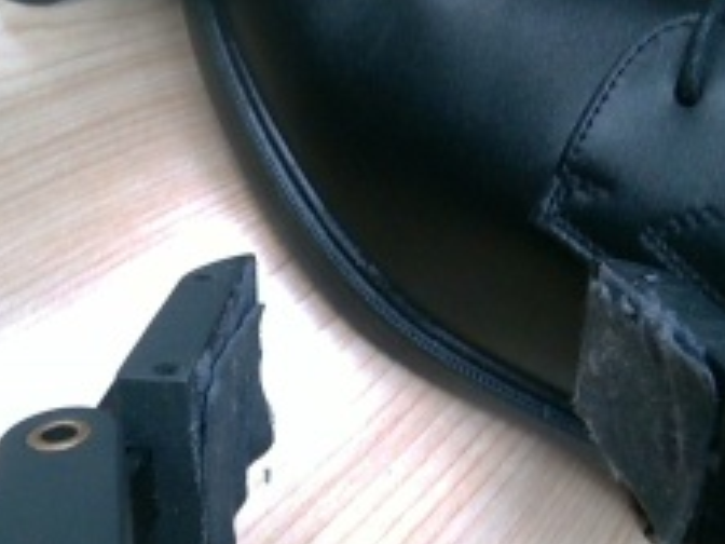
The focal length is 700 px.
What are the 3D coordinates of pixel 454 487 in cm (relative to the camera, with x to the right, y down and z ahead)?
(2.2, 5.1, 16.4)

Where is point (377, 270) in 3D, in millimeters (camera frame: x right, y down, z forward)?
(3, 0, 167)

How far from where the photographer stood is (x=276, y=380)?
163mm

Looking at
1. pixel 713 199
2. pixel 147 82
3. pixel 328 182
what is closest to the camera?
pixel 713 199

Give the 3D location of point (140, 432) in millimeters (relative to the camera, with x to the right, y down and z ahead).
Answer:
(-24, 17, 74)

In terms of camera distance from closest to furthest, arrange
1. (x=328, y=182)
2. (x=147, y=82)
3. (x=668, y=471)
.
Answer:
(x=668, y=471)
(x=328, y=182)
(x=147, y=82)

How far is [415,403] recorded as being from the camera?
6.72 inches

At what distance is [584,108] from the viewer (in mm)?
136

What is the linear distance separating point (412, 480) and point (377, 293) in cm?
4.5

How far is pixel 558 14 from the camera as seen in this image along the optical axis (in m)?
0.142

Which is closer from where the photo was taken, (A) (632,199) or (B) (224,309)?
(B) (224,309)

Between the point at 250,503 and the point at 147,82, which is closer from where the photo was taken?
the point at 250,503

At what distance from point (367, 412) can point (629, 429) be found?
0.270ft

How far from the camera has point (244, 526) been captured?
0.147 m

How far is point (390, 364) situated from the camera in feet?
0.569

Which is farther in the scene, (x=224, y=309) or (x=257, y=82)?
(x=257, y=82)

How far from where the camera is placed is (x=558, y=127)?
0.137 metres

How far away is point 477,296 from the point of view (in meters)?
0.155

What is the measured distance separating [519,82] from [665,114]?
28 millimetres

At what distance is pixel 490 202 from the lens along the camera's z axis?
0.472 ft

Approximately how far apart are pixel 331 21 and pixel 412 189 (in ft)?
0.141

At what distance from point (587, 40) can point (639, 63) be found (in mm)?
11
